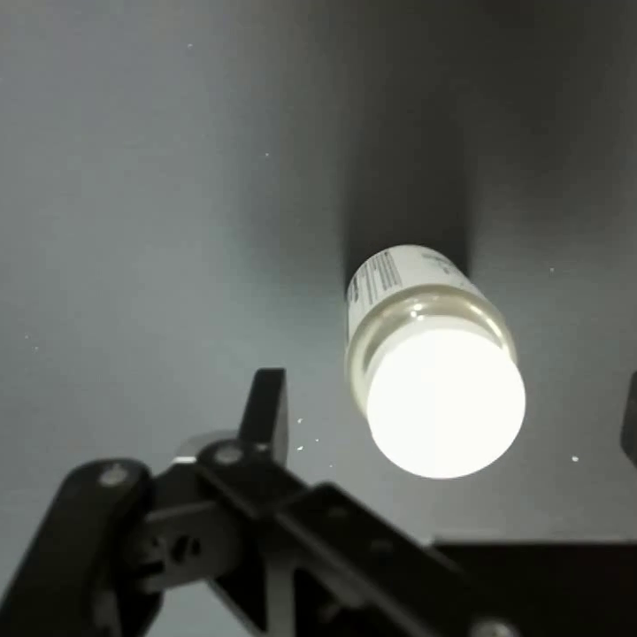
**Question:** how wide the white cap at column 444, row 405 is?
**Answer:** 4.0 cm

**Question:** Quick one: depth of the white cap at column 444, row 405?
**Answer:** Close to 16.6 cm.

